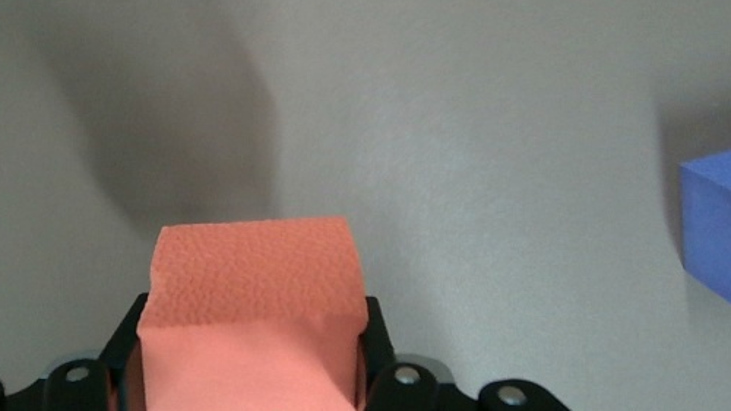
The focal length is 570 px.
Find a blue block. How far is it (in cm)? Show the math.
Location: (718, 183)
Opposite edges: (718, 154), (718, 293)
Size in pixels = 293 − 154 = 139 px
Physical size ≈ 6.3 cm
Depth = focal length × physical size ÷ size in pixels = 570 × 6.3 ÷ 139 = 25.8 cm
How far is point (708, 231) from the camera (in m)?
0.25
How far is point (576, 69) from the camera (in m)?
0.24
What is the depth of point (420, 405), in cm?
10.5
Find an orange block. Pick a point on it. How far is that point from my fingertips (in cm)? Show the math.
Where the fingertips would meet: at (257, 345), depth ≈ 16.4 cm
Orange block: at (253, 322), depth ≈ 13.1 cm
Forward = object depth − fingertip depth = 13.1 − 16.4 = -3.3 cm
Right of the fingertips ≈ 0.1 cm
Down from the fingertips ≈ -1.8 cm
Distance = √(forward² + right² + down²) = √((-3.3)² + 0.1² + (-1.8)²) = 3.8 cm
